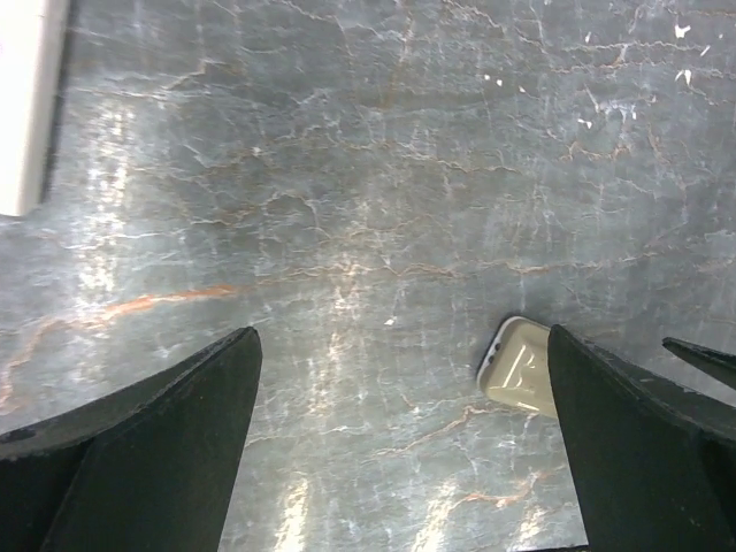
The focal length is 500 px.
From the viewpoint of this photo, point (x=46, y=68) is 17.7 centimetres away.
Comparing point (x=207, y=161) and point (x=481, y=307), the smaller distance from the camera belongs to point (x=207, y=161).
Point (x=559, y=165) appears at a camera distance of 26.3 centimetres.
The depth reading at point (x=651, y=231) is 29.6 centimetres.
